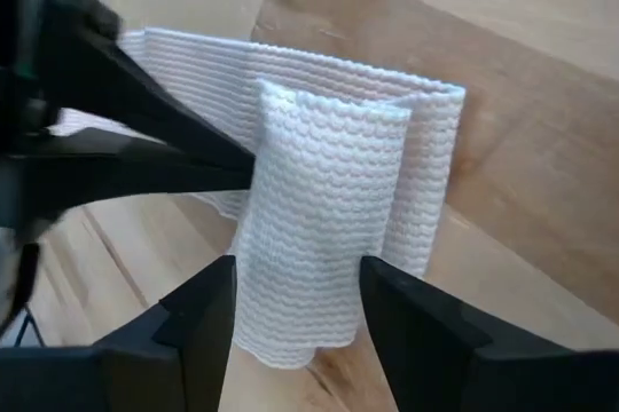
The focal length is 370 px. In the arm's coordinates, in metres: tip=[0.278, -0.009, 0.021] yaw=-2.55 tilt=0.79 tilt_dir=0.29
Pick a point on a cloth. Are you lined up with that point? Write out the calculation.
Cloth: pixel (344, 124)
Going straight down, the gripper lands at: (322, 263)
Error right in the picture ~ 0.008 m
Error up in the picture ~ 0.043 m
Picture right, in the arm's axes = (cos(yaw), sin(yaw)) = (cos(-2.55), sin(-2.55)) = (-0.830, -0.558)
Picture up, in the arm's axes = (-sin(yaw), cos(yaw)) = (0.558, -0.830)
Move = error right * picture right + error up * picture up = 0.008 * (-0.830, -0.558) + 0.043 * (0.558, -0.830) = (0.017, -0.040) m
Target = tip + move = (0.278, -0.009) + (0.017, -0.040) = (0.295, -0.049) m
Distance to move = sqrt(0.017**2 + (-0.040)**2) = 0.043 m
Lined up (within 0.02 m)? 0.043 >= 0.02, so no
